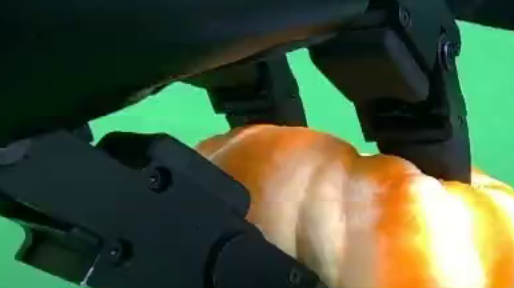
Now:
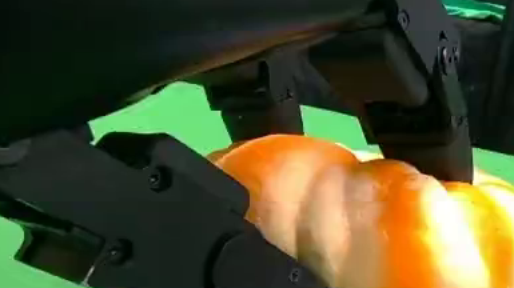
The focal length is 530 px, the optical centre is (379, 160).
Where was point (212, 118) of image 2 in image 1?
hidden
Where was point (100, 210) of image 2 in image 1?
on the gripper
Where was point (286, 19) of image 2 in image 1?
on the gripper
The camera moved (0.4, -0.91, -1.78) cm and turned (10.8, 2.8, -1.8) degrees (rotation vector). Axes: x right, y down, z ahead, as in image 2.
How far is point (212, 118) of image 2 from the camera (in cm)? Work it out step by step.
In image 1: hidden, so can't triangulate
Depth ≈ 42.5 cm
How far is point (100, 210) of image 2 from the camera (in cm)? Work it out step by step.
In image 1: it moves with the camera, so can't triangulate
Depth ≈ 7.7 cm
